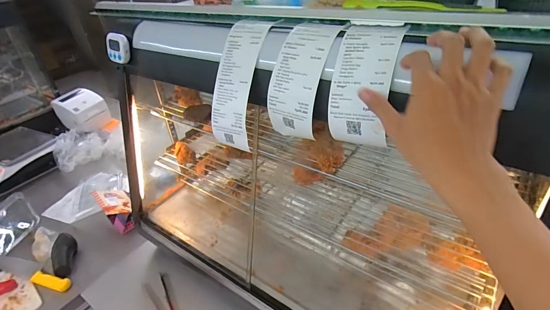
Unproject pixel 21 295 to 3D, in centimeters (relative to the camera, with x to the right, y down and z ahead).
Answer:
(-75.5, 41.9, 95.3)

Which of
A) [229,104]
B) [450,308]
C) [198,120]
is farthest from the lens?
[198,120]

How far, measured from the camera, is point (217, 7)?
66.0 centimetres

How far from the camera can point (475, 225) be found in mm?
268

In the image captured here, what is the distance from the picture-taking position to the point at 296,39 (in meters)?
0.483

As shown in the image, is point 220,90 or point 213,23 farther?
point 213,23

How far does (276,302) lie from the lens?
67.3 cm

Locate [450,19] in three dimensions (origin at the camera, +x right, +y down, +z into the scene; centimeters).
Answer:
(22.9, -17.7, 41.8)

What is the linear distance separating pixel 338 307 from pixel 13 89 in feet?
7.079

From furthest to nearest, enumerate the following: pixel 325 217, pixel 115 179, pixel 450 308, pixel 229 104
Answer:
1. pixel 115 179
2. pixel 325 217
3. pixel 450 308
4. pixel 229 104

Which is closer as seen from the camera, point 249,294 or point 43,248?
point 249,294

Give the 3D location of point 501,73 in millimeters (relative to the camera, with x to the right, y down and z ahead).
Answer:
(217, -78, 306)

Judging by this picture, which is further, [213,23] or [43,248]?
[43,248]

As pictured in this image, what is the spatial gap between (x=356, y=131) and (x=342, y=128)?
2.0 cm

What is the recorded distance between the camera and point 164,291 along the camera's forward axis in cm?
89.0

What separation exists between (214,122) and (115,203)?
748 mm

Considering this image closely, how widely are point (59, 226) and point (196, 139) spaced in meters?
0.619

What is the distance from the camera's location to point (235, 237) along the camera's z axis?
852 mm

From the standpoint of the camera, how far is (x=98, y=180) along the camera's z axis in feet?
4.585

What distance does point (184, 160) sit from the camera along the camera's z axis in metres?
0.858

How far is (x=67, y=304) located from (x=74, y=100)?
1161 millimetres

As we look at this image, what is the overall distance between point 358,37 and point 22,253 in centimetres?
124.2

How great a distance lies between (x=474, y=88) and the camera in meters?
0.293
